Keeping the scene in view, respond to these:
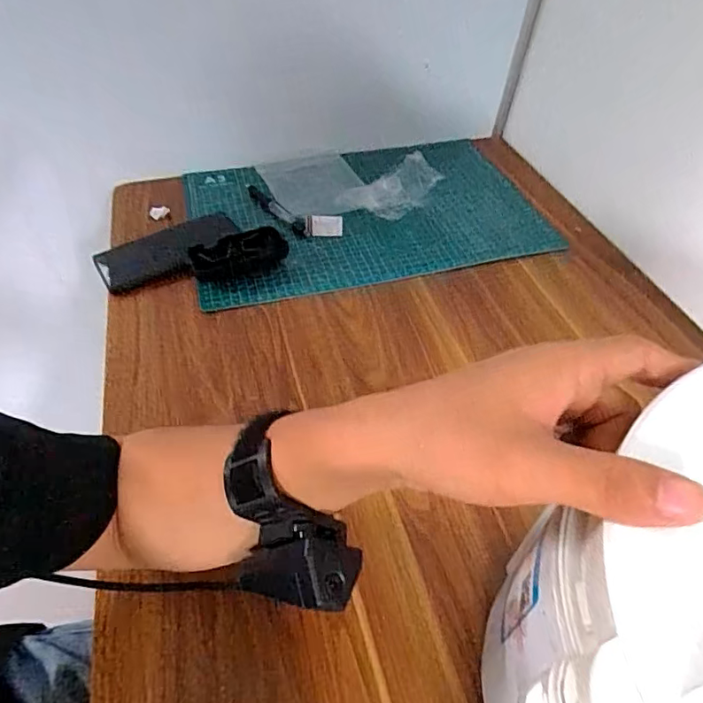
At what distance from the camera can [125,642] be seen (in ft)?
1.11

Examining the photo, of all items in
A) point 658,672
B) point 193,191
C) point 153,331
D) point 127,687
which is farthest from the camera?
point 193,191

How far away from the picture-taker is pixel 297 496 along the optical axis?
259 millimetres

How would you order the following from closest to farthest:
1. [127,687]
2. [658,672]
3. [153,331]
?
[658,672]
[127,687]
[153,331]

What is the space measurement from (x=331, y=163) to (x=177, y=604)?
2.007 ft

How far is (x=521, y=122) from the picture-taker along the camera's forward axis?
0.86 m

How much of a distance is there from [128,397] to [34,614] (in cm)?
22.0

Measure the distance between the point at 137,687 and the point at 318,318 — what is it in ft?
1.16

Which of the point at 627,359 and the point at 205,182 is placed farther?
the point at 205,182

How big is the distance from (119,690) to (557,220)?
0.64 metres

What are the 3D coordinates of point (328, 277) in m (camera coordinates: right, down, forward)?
(-0.026, -0.083, 0.589)

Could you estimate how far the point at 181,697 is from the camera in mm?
323

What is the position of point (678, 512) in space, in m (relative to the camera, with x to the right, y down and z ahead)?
(0.103, 0.051, 0.164)

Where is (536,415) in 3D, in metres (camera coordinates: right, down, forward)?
(0.068, 0.024, 0.191)

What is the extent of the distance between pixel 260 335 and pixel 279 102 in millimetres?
289

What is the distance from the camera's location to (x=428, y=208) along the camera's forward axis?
2.191 ft

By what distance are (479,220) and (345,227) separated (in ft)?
0.55

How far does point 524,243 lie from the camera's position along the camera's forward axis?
634mm

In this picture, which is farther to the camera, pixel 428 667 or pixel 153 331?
pixel 153 331

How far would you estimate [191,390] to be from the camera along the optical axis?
1.621ft

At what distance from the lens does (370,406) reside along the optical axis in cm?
22.8

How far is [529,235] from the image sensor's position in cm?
63.9

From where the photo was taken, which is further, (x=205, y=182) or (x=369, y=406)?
(x=205, y=182)
